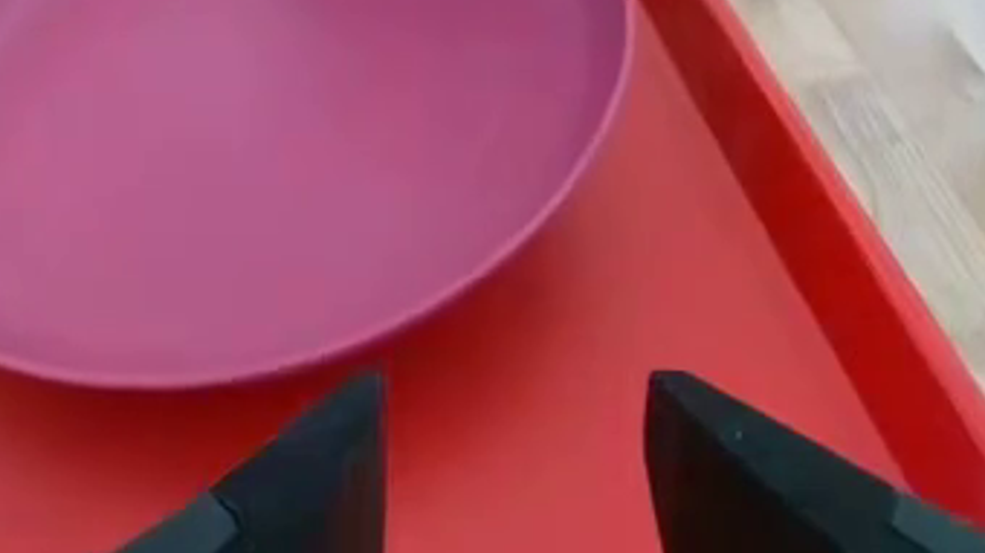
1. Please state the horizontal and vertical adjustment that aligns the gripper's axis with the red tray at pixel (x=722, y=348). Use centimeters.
8.0 right / 7.2 down
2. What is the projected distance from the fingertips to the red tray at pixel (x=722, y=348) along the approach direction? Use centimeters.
15.8
